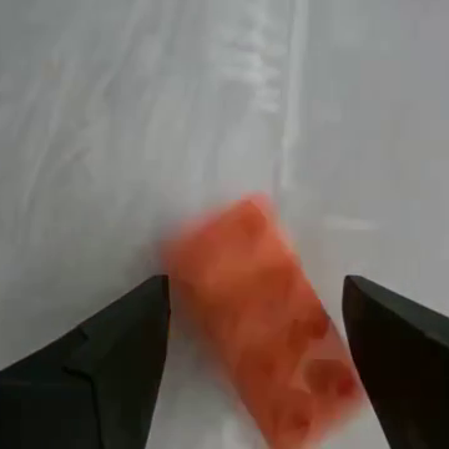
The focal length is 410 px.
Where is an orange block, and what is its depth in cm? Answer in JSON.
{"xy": [238, 280], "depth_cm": 11.1}
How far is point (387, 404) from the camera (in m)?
0.086
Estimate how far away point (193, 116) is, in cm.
13.9
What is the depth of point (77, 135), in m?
0.134
